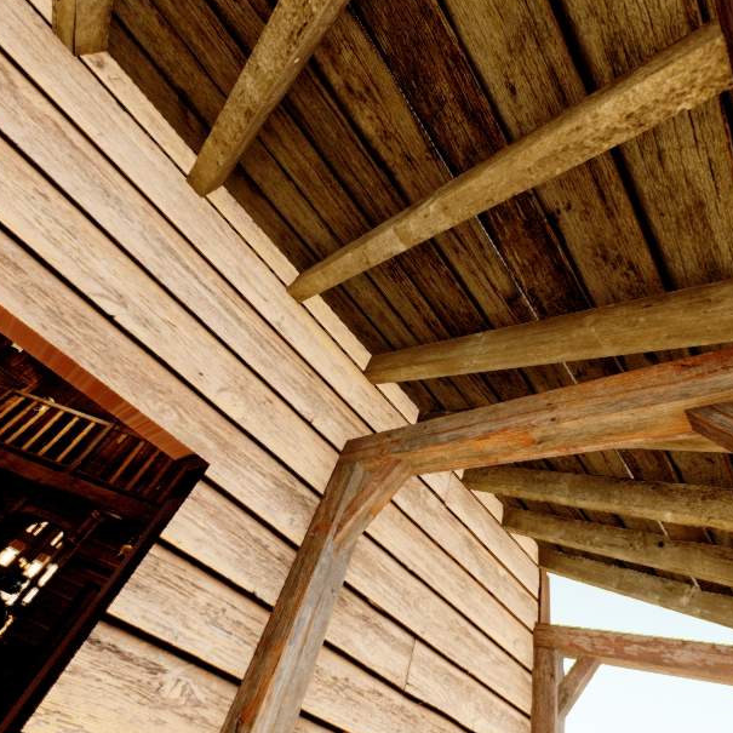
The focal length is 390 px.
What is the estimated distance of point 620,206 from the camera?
3.97 ft

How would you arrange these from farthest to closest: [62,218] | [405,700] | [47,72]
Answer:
[405,700]
[47,72]
[62,218]

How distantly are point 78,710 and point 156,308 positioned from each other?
1344mm

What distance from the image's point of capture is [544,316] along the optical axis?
165 cm

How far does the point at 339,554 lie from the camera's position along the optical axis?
5.68 feet

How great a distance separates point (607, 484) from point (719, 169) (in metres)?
1.77

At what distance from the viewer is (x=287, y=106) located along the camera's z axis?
155 centimetres

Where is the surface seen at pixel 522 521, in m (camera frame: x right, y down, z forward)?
(1.27, 1.26, 3.10)

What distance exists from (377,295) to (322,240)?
0.40 m

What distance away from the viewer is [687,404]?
1123 mm

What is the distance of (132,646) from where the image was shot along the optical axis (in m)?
1.24

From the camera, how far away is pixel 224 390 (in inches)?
68.9

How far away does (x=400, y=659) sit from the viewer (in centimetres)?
201

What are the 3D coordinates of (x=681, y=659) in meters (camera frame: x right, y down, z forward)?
(2.04, 1.89, 2.44)

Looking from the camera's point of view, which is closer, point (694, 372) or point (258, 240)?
point (694, 372)

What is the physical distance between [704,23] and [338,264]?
1324mm

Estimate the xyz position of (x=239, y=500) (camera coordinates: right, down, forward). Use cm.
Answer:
(-54, 57, 164)

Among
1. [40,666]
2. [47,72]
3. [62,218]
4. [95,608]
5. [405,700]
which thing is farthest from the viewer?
[40,666]

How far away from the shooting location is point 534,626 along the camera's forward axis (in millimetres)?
3096

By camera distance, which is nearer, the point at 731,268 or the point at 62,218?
the point at 731,268

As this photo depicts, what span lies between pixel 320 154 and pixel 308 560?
173 cm

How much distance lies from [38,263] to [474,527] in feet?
9.65

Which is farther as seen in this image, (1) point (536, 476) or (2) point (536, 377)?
(1) point (536, 476)
